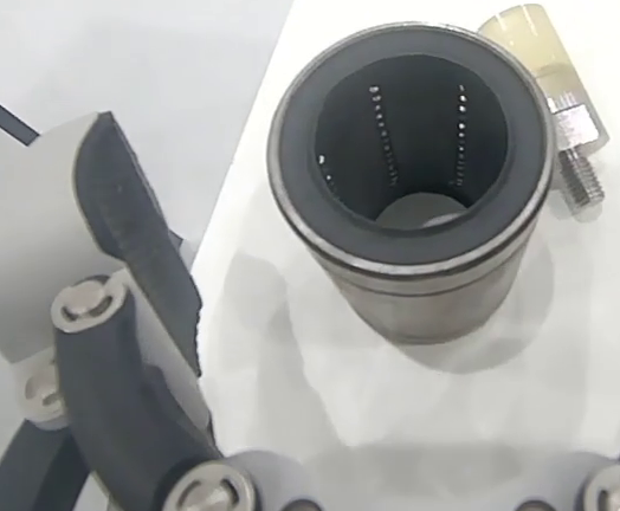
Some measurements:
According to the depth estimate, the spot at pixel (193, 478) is seven centimetres from the camera.
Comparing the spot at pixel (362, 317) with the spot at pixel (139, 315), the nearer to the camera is the spot at pixel (139, 315).
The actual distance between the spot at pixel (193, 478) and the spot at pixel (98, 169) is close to six centimetres.
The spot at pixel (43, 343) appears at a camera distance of ten centimetres.
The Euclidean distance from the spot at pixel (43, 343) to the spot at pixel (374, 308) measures six centimetres.
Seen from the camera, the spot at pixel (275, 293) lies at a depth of seventeen centimetres.
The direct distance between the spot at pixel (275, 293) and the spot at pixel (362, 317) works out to three centimetres.
